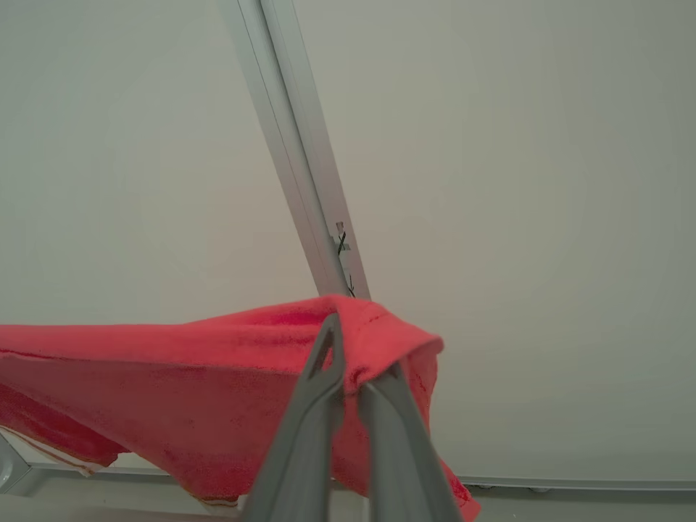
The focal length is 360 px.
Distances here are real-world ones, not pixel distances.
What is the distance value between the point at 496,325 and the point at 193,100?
41.1 cm

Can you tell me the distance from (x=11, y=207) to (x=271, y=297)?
42.4 centimetres

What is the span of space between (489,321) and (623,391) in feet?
0.543

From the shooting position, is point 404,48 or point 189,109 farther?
point 189,109

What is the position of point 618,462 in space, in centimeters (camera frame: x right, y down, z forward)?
(32.7, 24.3, 40.6)

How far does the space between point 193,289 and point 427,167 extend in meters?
0.341

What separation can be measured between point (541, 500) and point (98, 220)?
27.99 inches

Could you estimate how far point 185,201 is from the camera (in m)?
0.443

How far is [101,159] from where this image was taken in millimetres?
453

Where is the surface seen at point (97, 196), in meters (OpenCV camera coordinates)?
(-0.331, -0.086, 0.473)

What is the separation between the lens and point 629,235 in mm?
329

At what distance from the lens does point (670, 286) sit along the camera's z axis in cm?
33.2

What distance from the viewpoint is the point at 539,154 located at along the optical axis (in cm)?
32.9

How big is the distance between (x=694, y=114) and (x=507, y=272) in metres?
0.193

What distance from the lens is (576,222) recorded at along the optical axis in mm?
338

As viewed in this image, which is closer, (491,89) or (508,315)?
(491,89)

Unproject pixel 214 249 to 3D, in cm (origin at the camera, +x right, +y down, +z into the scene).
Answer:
(-17.0, -1.5, 45.6)

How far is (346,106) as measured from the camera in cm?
36.0

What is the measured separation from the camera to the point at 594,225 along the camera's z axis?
0.334 metres

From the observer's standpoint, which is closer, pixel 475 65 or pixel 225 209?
pixel 475 65

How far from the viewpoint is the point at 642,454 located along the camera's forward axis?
0.394 meters
